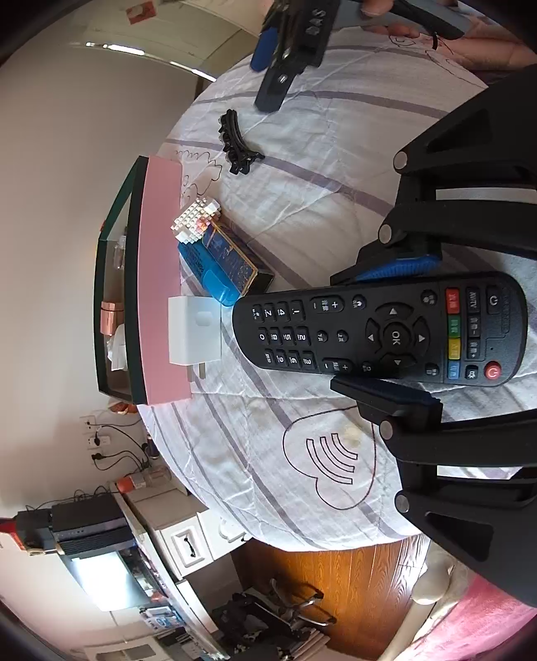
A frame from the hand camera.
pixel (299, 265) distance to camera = 0.14 meters.
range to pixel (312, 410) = 0.13 meters.
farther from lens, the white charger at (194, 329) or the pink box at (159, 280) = The pink box.
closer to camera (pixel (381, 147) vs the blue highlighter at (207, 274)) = Pixel (381, 147).
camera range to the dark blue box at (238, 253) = 0.16 meters.
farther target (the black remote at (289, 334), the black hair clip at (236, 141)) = The black hair clip.
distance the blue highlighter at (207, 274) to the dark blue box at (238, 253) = 0.04 meters.
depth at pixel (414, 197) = 0.06 meters.
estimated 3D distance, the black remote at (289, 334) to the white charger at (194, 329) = 0.08 meters.
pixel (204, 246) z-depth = 0.19 meters.
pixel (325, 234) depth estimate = 0.12 meters.
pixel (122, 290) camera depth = 0.39 meters.
